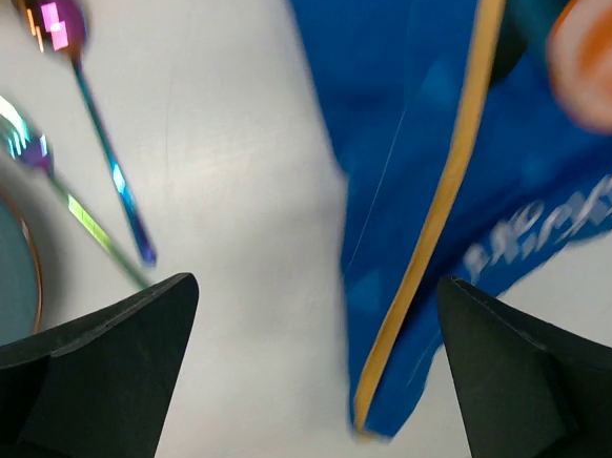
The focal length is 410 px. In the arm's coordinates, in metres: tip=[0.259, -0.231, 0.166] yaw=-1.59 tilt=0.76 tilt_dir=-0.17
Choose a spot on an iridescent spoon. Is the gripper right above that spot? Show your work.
Iridescent spoon: at (53, 13)
Going straight down, the gripper lands at: (295, 230)
Error right in the picture: about -0.156 m
Error up in the picture: about 0.142 m
Picture right, in the arm's axes = (cos(yaw), sin(yaw)) = (cos(-1.59), sin(-1.59)) = (-0.019, -1.000)
Picture up, in the arm's axes = (-sin(yaw), cos(yaw)) = (1.000, -0.019)
Move = error right * picture right + error up * picture up = -0.156 * (-0.019, -1.000) + 0.142 * (1.000, -0.019) = (0.145, 0.153) m
New position = tip + move = (0.259, -0.231) + (0.145, 0.153) = (0.404, -0.078) m
Length of the move = sqrt(0.145^2 + 0.153^2) = 0.211 m
Lined up (within 0.02 m)? 0.211 >= 0.02, so no
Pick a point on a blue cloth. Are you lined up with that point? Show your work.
Blue cloth: at (391, 42)
Going straight down, the gripper lands at: (295, 230)
Error right in the picture: about 0.065 m
Error up in the picture: about 0.132 m
Picture right, in the arm's axes = (cos(yaw), sin(yaw)) = (cos(-1.59), sin(-1.59)) = (-0.019, -1.000)
Picture up, in the arm's axes = (-sin(yaw), cos(yaw)) = (1.000, -0.019)
Move = error right * picture right + error up * picture up = 0.065 * (-0.019, -1.000) + 0.132 * (1.000, -0.019) = (0.131, -0.068) m
New position = tip + move = (0.259, -0.231) + (0.131, -0.068) = (0.390, -0.299) m
Length of the move = sqrt(0.131^2 + (-0.068)^2) = 0.148 m
Lined up (within 0.02 m)? 0.148 >= 0.02, so no
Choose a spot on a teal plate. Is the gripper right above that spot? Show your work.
Teal plate: at (19, 265)
Going straight down, the gripper lands at: (295, 230)
Error right in the picture: about -0.181 m
Error up in the picture: about -0.018 m
Picture right, in the arm's axes = (cos(yaw), sin(yaw)) = (cos(-1.59), sin(-1.59)) = (-0.019, -1.000)
Picture up, in the arm's axes = (-sin(yaw), cos(yaw)) = (1.000, -0.019)
Move = error right * picture right + error up * picture up = -0.181 * (-0.019, -1.000) + (-0.018) * (1.000, -0.019) = (-0.015, 0.181) m
New position = tip + move = (0.259, -0.231) + (-0.015, 0.181) = (0.244, -0.050) m
Length of the move = sqrt((-0.015)^2 + 0.181^2) = 0.182 m
Lined up (within 0.02 m)? 0.182 >= 0.02, so no
